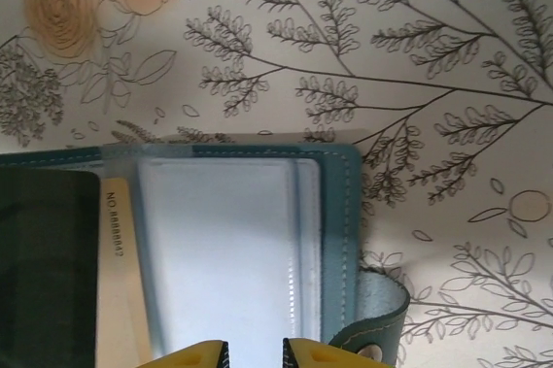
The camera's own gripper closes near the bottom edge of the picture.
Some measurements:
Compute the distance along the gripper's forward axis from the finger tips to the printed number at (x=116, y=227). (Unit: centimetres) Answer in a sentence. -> Along where the gripper points, the separation between its tips and the printed number at (x=116, y=227) is 6.0 cm.
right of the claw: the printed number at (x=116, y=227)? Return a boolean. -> false
